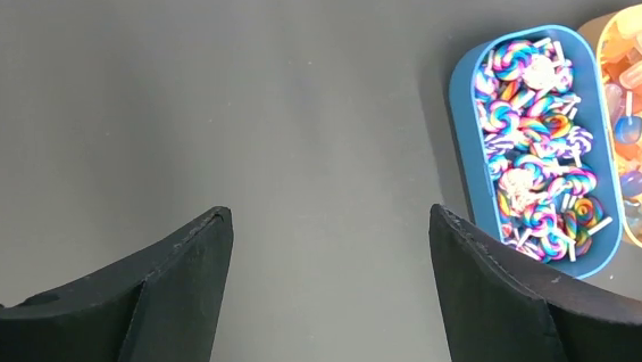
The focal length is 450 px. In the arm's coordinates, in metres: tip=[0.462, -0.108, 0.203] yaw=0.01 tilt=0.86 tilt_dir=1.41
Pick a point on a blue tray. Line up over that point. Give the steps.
Blue tray: pixel (591, 114)
Spot straight below the gripper: (285, 179)
Offset right in the picture ≈ 0.230 m
Offset up in the picture ≈ 0.049 m
Picture right, in the arm's axes = (cos(yaw), sin(yaw)) = (cos(0.01), sin(0.01)) = (1.000, 0.010)
Picture up, in the arm's axes = (-sin(yaw), cos(yaw)) = (-0.010, 1.000)
Move = offset right · picture right + offset up · picture up = 0.230 · (1.000, 0.010) + 0.049 · (-0.010, 1.000) = (0.230, 0.051) m
Target = tip + move = (0.462, -0.108) + (0.230, 0.051) = (0.692, -0.057) m
Distance to move = √(0.230² + 0.051²) = 0.236 m
Already lined up (within 0.02 m)? 0.236 ≥ 0.02, so no
